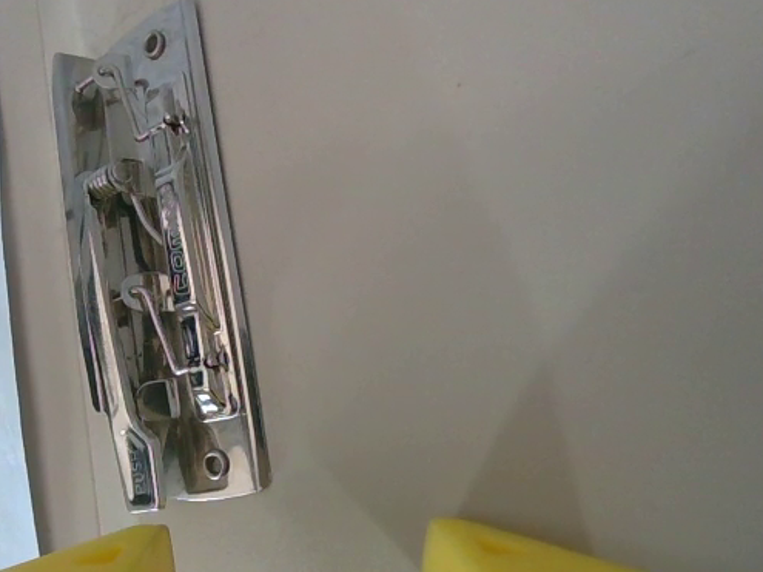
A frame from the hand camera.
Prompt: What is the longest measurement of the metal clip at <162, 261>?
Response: Looks like 10 cm.

